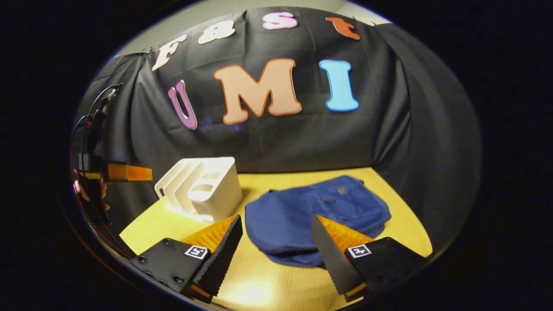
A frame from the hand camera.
Checking: how far is the booth at (281, 143) from my camera right now? Give it in mm. Around 621 mm.
which one is more distant the blue schoolbag at (286, 220) or the point at (353, 160) Farther: the point at (353, 160)
How far do you reckon the point at (353, 160) is from the booth at (281, 143)? Give it in mm. approx 379 mm
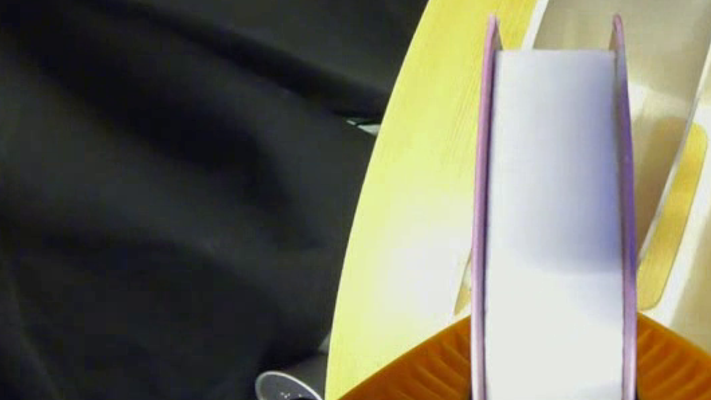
Checking: how far is the yellow table at (423, 184) from my camera right now? Give it in mm. Around 352 mm.
which one is more distant the book at (553, 278) or the point at (460, 75) Farther: the point at (460, 75)
How far do you reckon the yellow table at (423, 184) is from the book at (553, 278)? Give it in mm. approx 257 mm
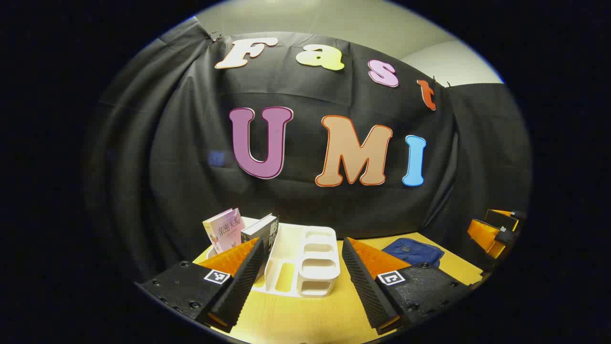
Checking: how far is the pink book at (224, 229) from my camera right now? Give it in mm. Around 371 mm.
which one is more distant the point at (342, 143) or the white bookshelf at (305, 267) Farther: the point at (342, 143)
How far do you reckon the point at (375, 107) is from the white bookshelf at (305, 267)? Give it in mm. approx 692 mm
